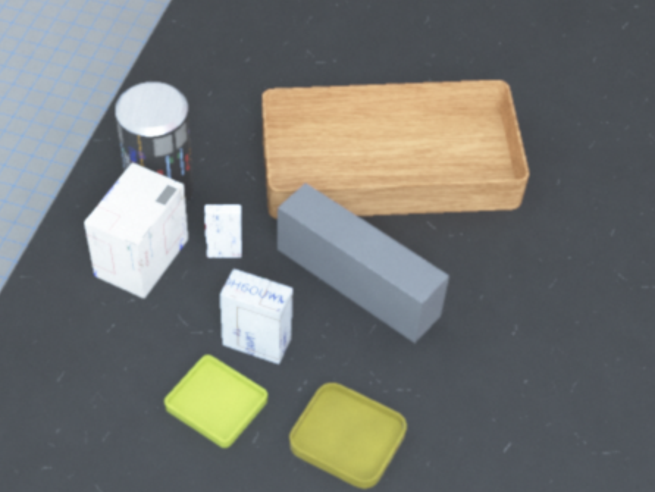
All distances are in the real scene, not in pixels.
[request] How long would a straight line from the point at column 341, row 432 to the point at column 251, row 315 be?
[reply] 0.129 meters.
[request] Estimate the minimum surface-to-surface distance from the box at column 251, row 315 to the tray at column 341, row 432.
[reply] 0.049 meters.
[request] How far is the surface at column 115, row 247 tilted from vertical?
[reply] 0 deg.
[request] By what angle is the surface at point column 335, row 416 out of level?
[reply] 0 deg.
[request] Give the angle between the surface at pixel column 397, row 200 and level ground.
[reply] 90 deg.
